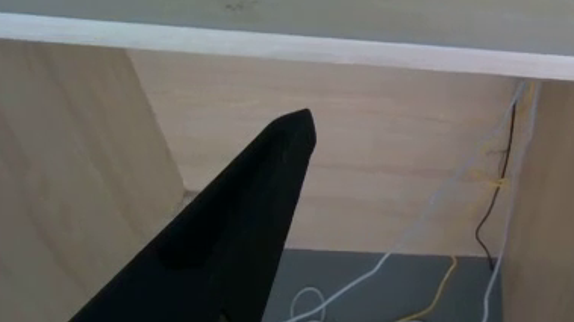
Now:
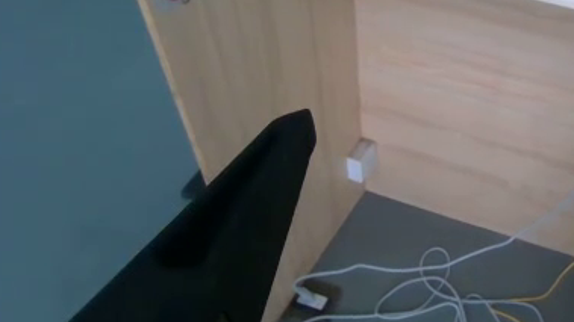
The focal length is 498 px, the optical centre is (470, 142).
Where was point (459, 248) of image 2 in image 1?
[332, 283]
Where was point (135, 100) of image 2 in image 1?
out of view
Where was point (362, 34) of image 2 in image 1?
[145, 79]
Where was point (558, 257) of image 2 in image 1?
[436, 263]
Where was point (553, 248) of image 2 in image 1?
[431, 254]
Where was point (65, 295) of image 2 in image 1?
out of view
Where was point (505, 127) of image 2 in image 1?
[344, 148]
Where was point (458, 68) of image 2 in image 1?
[272, 97]
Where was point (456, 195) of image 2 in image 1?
[315, 226]
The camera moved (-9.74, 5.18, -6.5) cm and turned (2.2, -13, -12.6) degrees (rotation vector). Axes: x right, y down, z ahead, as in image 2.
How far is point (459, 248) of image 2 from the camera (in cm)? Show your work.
Match in image 1: (332, 283)
Lens distortion: small
Corrected for the turn = (332, 283) rotated by (-2.2, 13, 12.6) degrees = (418, 277)
Parallax in x = 418 - 459 = -41 px
Pixels from centre = 418 - 470 = -52 px
Depth = (focal length · move right - pixels from centre · move ahead) / parallax = (498 · (-9.74) - (-52) · (-6.5)) / (-41) = (-4850.52 - 338) / (-41) = -5188.52 / (-41) = 126.5 cm
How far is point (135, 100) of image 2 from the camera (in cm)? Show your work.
Match in image 1: out of view, so can't triangulate
Depth by eye ≈ 152.5 cm
